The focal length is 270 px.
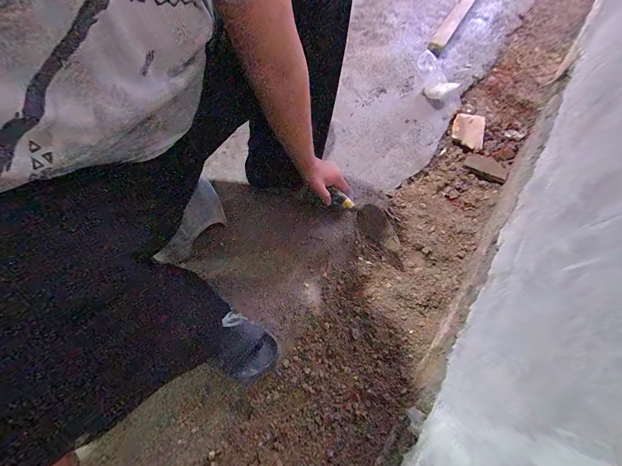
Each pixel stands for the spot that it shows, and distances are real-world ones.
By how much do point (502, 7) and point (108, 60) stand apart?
1683 millimetres

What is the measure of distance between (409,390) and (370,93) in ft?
3.040

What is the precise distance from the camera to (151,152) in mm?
371

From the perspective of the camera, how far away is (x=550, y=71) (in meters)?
1.032

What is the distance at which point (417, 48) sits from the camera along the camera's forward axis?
104.9 centimetres

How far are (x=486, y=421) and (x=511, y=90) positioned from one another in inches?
44.72

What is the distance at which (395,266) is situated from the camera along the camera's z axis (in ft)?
2.313

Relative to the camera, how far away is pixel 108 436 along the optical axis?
1.647ft

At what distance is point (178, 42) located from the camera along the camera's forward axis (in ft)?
0.887

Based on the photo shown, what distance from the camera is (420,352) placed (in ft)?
1.995

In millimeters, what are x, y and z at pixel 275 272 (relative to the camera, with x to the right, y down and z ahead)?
(-89, 99, 681)

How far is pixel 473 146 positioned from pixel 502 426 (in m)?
0.836

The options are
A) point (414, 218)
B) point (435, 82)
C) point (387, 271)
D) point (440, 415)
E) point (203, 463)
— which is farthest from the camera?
point (435, 82)

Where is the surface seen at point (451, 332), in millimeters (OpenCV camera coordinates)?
(293, 208, 569)

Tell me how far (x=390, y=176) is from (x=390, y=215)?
0.141 m

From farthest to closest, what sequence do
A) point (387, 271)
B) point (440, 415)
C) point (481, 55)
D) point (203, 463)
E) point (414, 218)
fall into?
point (481, 55), point (414, 218), point (387, 271), point (203, 463), point (440, 415)

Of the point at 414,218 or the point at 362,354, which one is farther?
the point at 414,218

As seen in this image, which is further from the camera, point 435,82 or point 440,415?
point 435,82

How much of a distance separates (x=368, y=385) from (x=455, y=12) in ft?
4.820

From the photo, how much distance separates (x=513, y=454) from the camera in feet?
0.838

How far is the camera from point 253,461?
528 millimetres

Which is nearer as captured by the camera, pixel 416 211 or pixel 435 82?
pixel 416 211

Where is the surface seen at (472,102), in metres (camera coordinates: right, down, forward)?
(0.586, -0.475, 0.990)
